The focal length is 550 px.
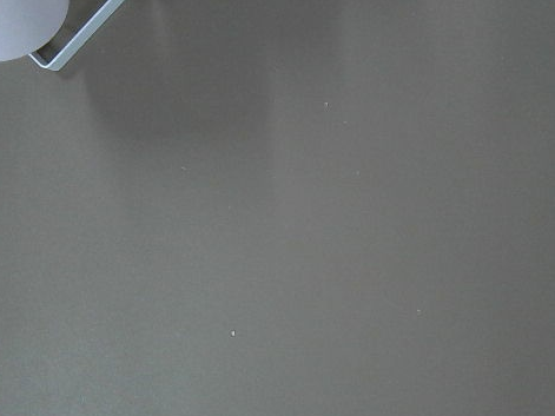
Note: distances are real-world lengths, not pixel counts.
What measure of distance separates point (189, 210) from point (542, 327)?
24.4 centimetres

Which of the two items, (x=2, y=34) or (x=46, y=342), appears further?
(x=46, y=342)

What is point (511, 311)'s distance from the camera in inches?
14.00

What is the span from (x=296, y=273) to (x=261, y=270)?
0.024 meters

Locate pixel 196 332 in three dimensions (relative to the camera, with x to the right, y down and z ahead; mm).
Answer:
(-55, 85, 375)

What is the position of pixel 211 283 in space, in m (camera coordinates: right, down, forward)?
(-0.044, 0.051, 0.370)

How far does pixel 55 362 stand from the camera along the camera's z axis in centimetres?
38.5

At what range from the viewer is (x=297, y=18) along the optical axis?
1.142 ft

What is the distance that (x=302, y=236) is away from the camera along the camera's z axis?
14.25 inches

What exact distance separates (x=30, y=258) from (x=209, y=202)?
13.1 cm

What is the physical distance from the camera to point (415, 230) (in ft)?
1.167

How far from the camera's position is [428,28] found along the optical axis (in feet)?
1.123

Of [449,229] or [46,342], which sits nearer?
[449,229]

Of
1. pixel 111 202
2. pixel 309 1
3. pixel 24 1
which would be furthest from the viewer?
pixel 111 202

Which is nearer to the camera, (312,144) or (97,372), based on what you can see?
(312,144)

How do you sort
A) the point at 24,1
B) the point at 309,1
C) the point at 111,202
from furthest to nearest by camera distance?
the point at 111,202 → the point at 309,1 → the point at 24,1

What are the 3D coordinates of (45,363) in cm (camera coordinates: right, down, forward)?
(-16.3, 10.9, 38.6)

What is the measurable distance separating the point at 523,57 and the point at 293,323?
0.225 m

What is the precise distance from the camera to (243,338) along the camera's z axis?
0.372m

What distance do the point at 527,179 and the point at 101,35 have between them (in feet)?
0.950

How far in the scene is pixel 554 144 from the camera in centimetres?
34.3

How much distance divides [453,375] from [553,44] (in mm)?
221

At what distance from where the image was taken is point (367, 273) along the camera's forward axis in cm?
36.1
